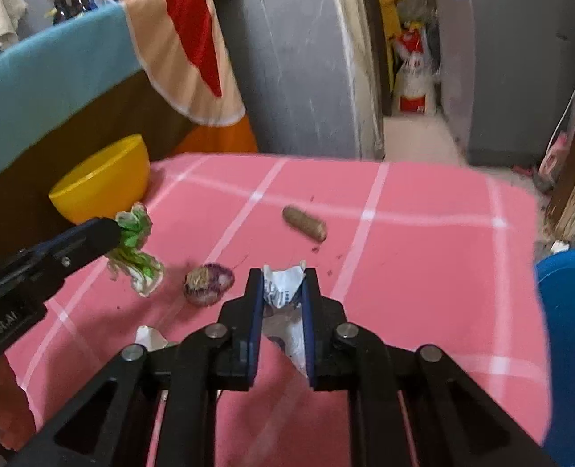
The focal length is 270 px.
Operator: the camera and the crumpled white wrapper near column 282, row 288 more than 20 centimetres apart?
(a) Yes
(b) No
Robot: b
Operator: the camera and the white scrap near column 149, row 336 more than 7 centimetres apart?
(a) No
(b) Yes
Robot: b
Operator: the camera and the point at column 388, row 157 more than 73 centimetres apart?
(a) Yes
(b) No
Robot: a
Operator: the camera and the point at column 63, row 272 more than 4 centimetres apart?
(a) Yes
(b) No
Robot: a
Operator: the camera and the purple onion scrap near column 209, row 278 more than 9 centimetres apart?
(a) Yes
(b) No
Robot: a
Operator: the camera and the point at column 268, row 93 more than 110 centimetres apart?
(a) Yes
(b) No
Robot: b
